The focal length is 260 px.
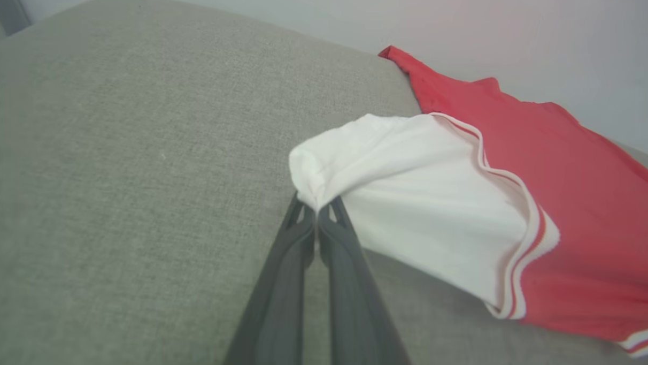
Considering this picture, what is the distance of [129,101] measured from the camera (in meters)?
0.178

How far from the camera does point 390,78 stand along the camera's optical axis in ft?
0.963

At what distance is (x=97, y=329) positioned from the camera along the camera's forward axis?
10.5 centimetres

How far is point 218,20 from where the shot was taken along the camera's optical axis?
0.289 metres

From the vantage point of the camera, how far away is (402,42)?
0.474 meters

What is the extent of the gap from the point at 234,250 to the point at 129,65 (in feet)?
0.599

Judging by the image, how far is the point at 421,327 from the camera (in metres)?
0.135

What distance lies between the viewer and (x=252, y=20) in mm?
320

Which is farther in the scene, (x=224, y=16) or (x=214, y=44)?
(x=224, y=16)

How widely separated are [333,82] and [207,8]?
0.210 meters

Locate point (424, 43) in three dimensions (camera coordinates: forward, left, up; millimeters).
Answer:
(473, -187, 261)

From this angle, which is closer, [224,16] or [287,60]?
[287,60]

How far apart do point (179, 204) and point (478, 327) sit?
0.575ft

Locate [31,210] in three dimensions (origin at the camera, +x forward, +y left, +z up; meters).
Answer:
(0.124, 0.146, -0.014)

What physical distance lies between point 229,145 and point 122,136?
0.065 m

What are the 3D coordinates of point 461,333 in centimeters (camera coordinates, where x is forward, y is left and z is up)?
(13.8, -7.2, -7.9)

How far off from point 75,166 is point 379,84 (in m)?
0.258

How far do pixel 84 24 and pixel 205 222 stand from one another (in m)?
0.254

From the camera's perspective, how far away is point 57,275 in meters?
0.112

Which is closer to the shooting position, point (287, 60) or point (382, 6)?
point (287, 60)

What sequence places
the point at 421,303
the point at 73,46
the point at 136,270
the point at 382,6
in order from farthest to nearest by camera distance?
the point at 382,6, the point at 73,46, the point at 421,303, the point at 136,270

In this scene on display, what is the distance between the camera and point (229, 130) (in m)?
0.180

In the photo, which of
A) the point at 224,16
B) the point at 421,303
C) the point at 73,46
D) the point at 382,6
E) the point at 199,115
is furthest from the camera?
the point at 382,6
